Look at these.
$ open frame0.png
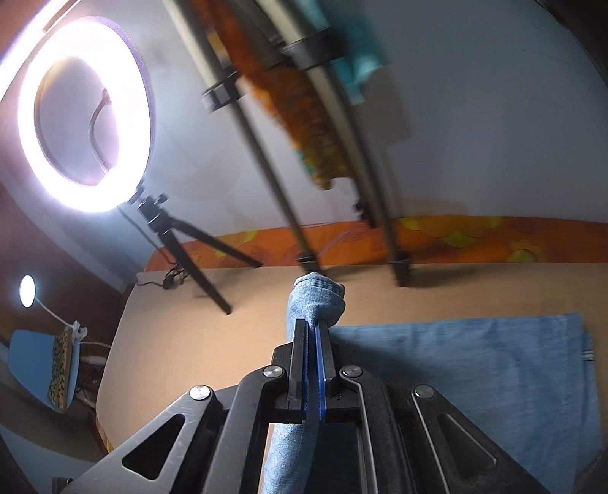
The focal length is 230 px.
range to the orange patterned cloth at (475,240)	25 cm
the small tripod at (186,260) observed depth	29 cm
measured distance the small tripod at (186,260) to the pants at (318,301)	24 cm
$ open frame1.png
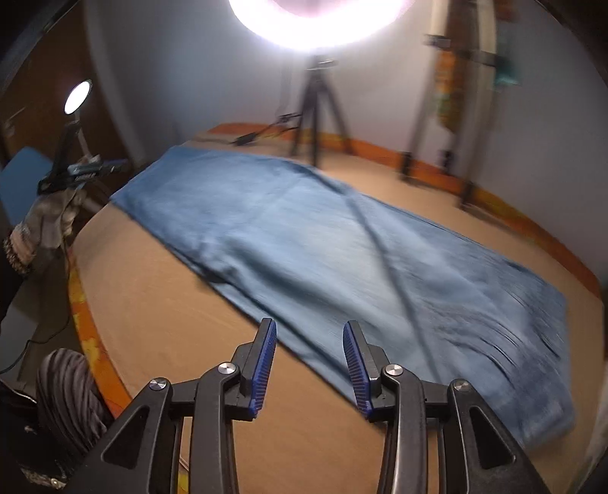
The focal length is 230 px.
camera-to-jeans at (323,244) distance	28 cm
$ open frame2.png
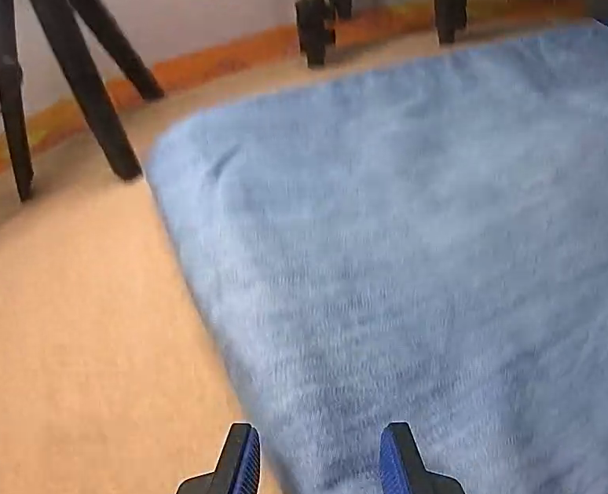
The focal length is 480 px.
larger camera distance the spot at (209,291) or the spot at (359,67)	The spot at (359,67)
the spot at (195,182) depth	24 cm
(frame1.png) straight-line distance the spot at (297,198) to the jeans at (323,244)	10 cm
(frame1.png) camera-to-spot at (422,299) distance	22 cm
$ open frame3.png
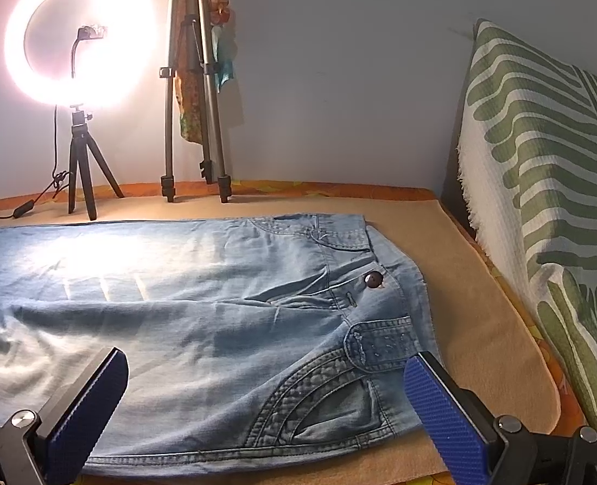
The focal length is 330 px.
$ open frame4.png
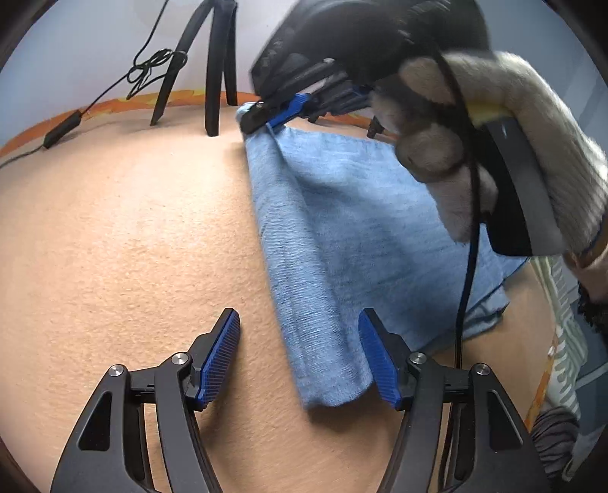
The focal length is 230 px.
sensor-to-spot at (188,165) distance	20 cm
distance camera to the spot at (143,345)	10 cm
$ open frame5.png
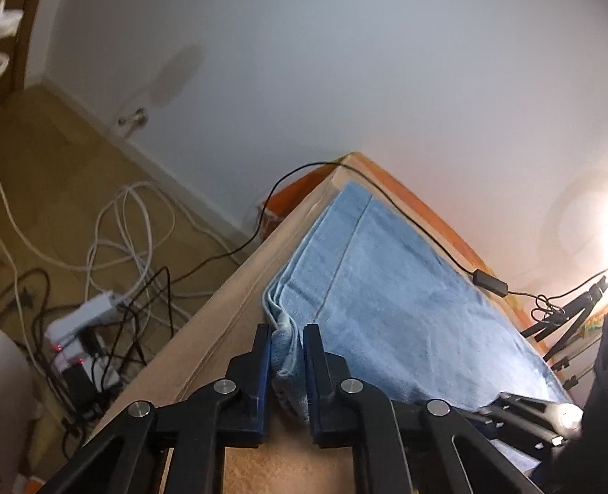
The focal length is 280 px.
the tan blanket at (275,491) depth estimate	8 cm
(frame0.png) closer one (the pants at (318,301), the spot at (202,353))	The pants at (318,301)
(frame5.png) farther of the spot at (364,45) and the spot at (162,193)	The spot at (162,193)
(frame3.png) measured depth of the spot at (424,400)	10 cm
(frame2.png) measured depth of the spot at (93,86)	26 cm
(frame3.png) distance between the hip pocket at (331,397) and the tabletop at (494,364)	21 cm
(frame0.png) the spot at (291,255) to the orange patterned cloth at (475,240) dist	27 cm
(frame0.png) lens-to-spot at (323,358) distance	9 cm
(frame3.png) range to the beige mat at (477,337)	36 cm
